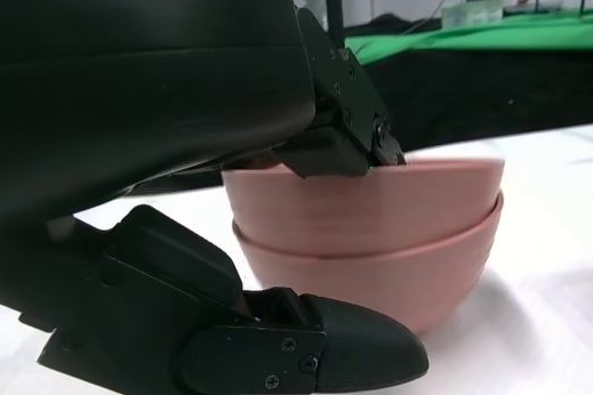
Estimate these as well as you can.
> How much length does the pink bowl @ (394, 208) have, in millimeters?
97 mm
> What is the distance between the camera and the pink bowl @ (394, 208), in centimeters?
14.3 cm
